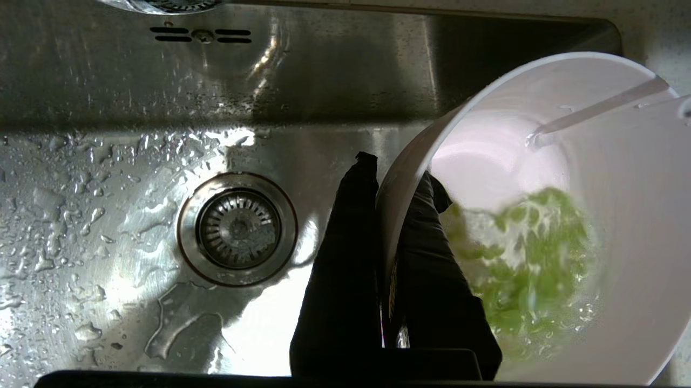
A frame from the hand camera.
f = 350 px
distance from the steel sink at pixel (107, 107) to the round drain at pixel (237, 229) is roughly 15.4 centimeters
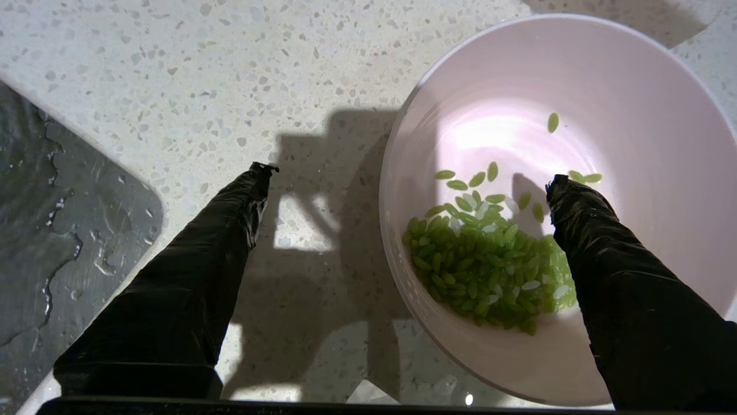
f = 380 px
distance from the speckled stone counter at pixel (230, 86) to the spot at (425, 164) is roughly 8.8 centimeters
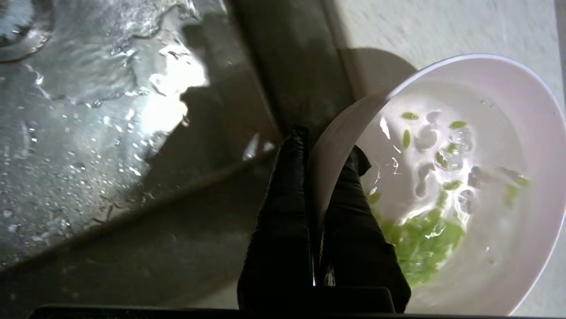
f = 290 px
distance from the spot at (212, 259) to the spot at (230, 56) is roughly 25.9 centimeters
